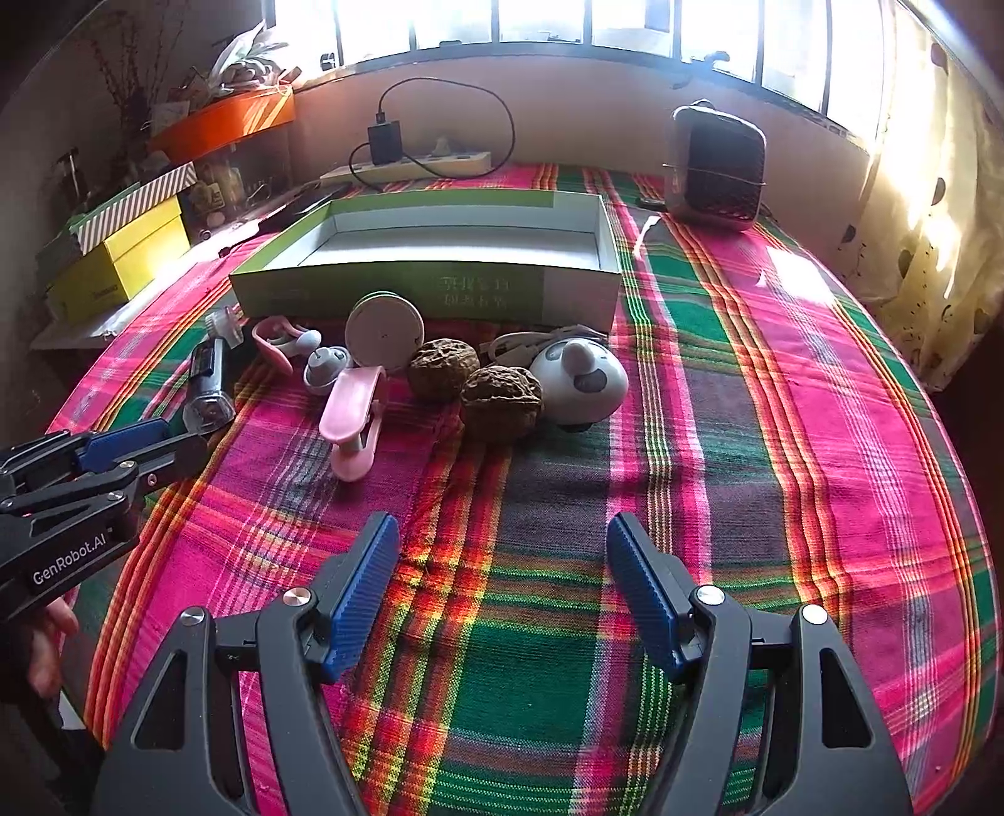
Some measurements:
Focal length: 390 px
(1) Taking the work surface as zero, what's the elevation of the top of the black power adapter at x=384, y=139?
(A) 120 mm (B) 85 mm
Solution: (B)
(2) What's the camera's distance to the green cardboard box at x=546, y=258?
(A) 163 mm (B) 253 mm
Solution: (B)
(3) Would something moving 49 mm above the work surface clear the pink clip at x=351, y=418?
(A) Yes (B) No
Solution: (A)
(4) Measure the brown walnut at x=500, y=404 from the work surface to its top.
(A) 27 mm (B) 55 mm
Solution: (A)
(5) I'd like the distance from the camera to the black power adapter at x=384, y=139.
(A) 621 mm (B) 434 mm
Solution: (B)
